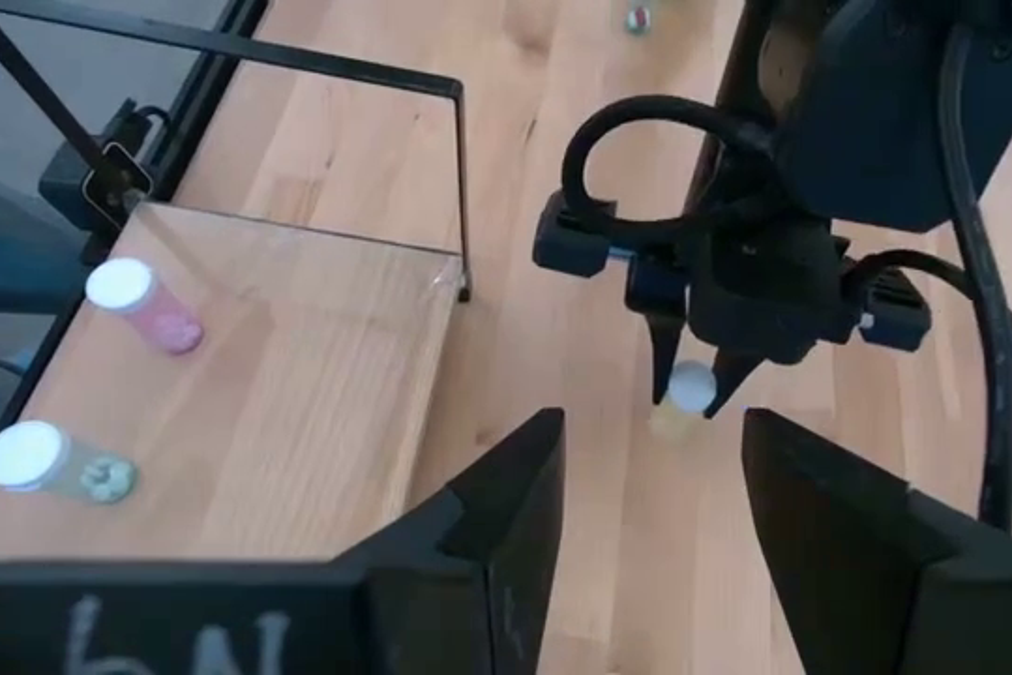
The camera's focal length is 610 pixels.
The physical length of the pink bottle located at column 130, row 293 comes to roughly 6 cm.
Measured in 3D, the distance from the pink bottle located at column 130, row 293 to the white cap located at column 30, row 447 is 7 cm.
